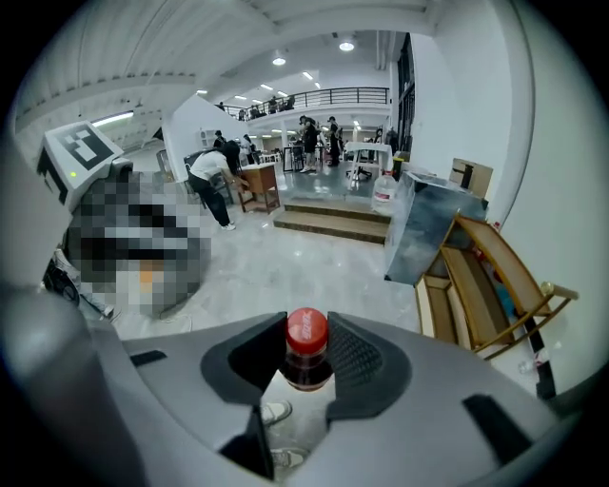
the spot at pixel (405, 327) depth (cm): 78.4
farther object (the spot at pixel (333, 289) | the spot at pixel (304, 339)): spot at pixel (333, 289)
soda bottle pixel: (306, 354)
